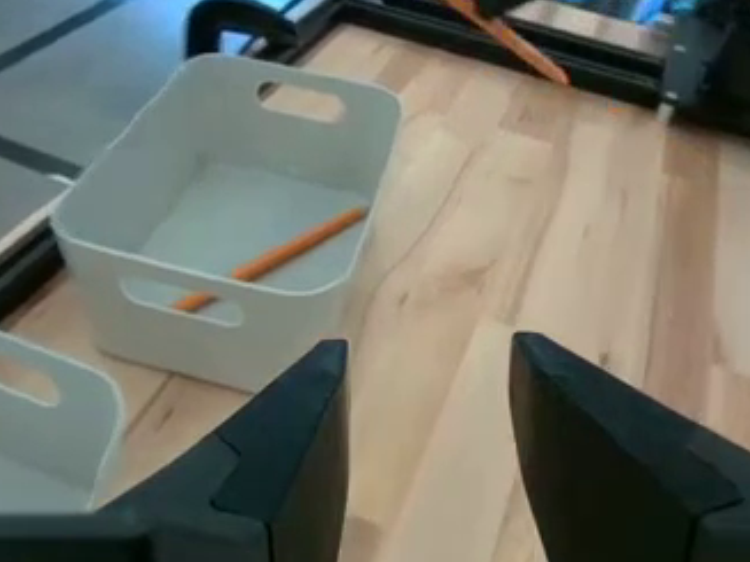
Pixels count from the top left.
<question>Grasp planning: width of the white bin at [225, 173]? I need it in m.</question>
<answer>0.168 meters</answer>
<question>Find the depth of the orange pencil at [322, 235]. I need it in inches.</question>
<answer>18.1 inches</answer>
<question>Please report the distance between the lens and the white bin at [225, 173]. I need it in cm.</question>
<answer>50.5 centimeters</answer>
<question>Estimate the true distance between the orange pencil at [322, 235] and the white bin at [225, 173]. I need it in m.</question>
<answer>0.092 meters</answer>
